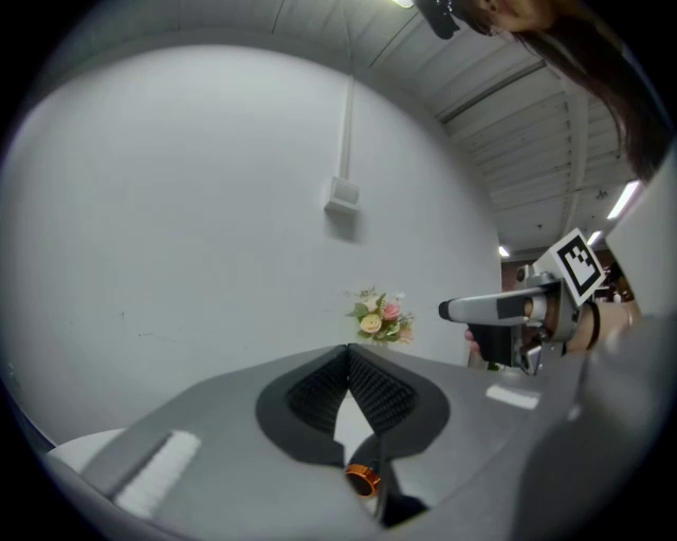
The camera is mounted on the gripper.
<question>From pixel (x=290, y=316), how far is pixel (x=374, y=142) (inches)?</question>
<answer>27.2</answer>
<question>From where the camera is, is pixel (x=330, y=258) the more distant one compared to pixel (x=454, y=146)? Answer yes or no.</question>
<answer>no</answer>
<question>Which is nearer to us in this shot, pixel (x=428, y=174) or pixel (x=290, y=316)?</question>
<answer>pixel (x=290, y=316)</answer>
